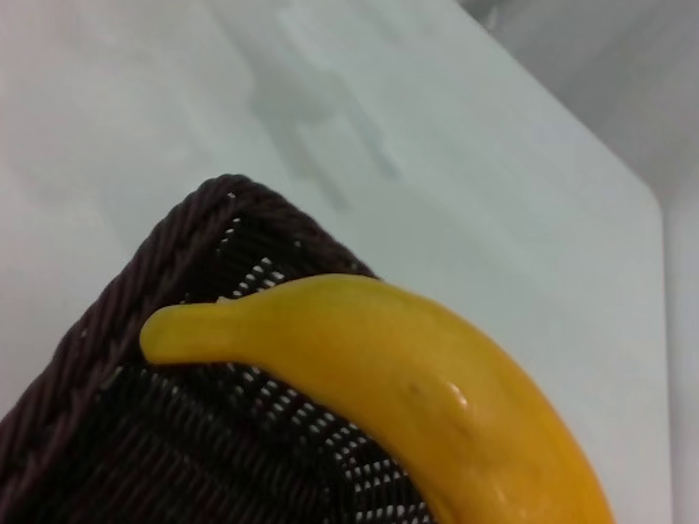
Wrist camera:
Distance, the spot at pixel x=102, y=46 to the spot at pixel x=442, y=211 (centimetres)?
Approximately 24.1 cm

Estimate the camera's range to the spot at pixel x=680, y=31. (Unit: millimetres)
Approximately 782 mm

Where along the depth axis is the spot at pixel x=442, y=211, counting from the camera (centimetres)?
Approximately 54.7 cm

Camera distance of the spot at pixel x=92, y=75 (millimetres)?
Approximately 396 mm

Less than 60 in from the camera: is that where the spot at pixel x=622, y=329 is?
Yes

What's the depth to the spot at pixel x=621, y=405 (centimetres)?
Approximately 59.6 cm

